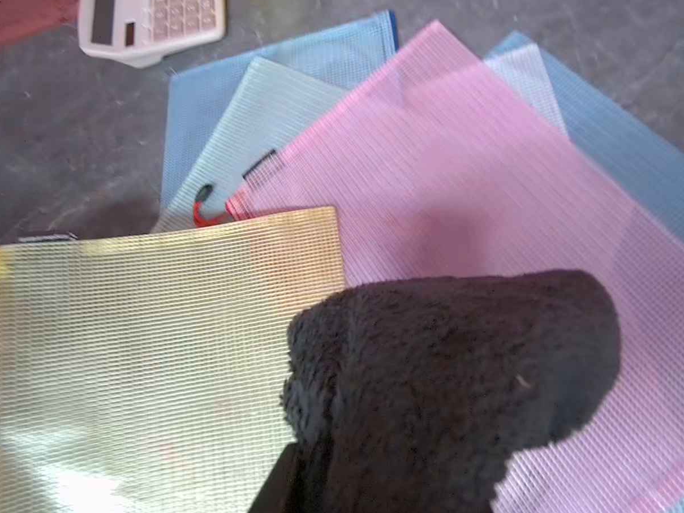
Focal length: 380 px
Judging by eye, the point at (183, 350) is 26.1 cm from the camera.
Between the point at (491, 81) and the point at (648, 262), the one more in the foreground is the point at (648, 262).
Comparing the point at (478, 511) with the point at (50, 419), the nearer to the camera is the point at (478, 511).
The distance from the camera to the point at (194, 457) is 24.2 cm.
The distance of the point at (50, 419) from the point at (194, 457) is about 8.9 cm.
